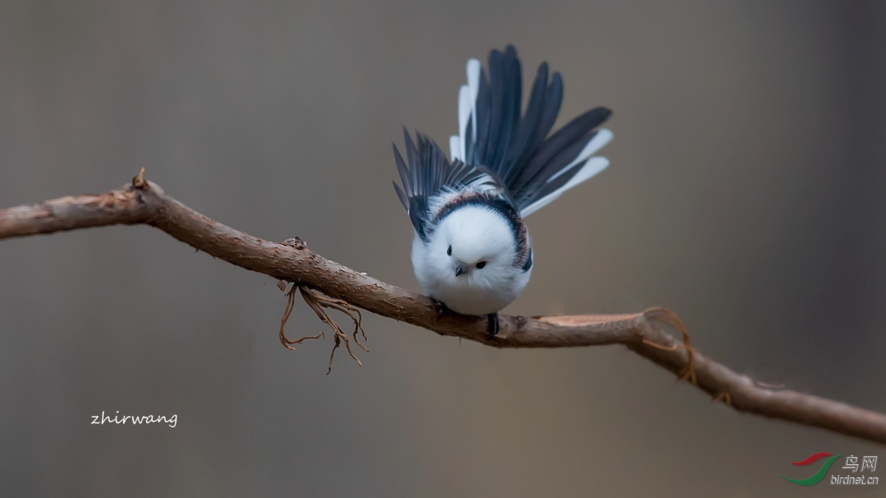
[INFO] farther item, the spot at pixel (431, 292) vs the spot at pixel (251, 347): The spot at pixel (251, 347).
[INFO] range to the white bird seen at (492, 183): 26.6 centimetres.
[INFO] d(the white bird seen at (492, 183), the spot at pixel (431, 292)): 4.8 centimetres.
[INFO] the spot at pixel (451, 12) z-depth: 39.3 centimetres.
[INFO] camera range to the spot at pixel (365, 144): 37.3 centimetres.
